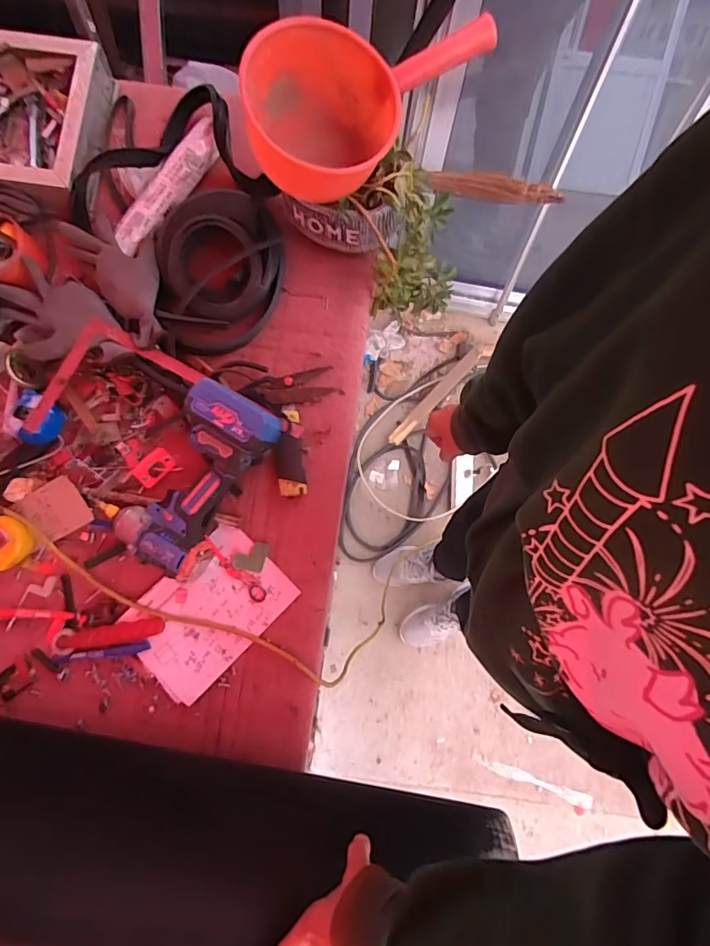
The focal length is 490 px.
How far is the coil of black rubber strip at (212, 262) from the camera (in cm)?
70.6
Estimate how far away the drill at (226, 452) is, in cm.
65.0
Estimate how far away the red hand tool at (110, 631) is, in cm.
66.0
